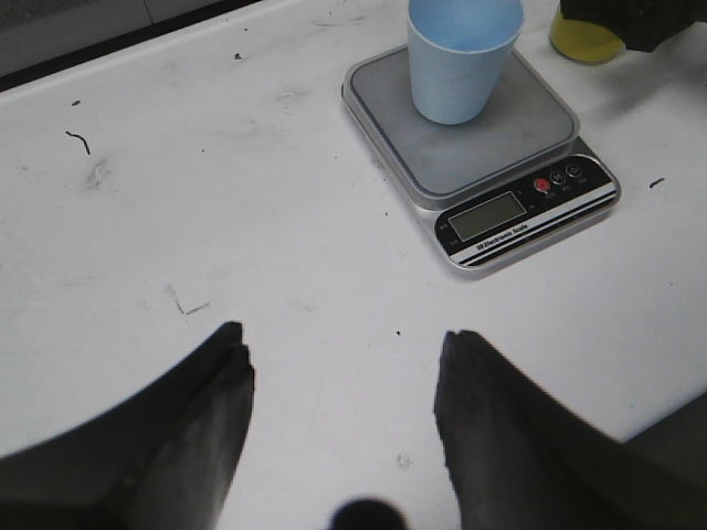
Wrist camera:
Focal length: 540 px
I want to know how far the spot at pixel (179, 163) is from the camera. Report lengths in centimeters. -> roughly 44.7 cm
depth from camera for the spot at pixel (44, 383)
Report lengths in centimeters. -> roughly 36.3 cm
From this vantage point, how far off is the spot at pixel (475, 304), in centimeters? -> roughly 38.3 cm
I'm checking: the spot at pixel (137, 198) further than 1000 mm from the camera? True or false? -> false
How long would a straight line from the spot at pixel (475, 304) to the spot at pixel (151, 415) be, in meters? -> roughly 0.326 m
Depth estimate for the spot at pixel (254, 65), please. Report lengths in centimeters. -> roughly 49.8 cm
